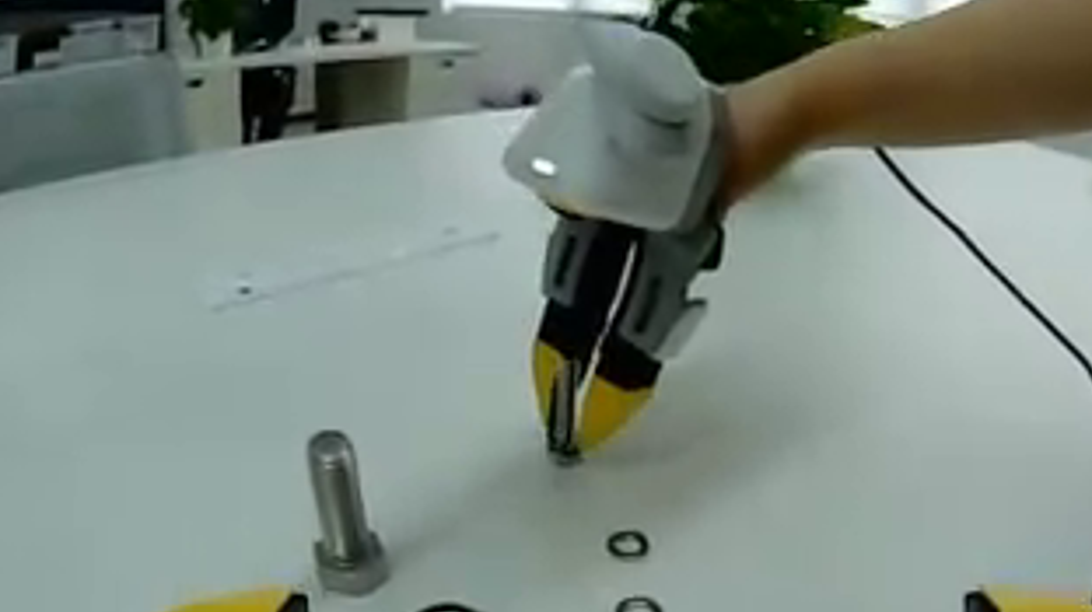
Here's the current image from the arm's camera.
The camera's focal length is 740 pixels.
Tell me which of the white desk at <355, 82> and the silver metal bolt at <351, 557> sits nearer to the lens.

The silver metal bolt, by the look of it.

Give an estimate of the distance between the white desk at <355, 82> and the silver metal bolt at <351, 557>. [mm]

I get 3110 mm.

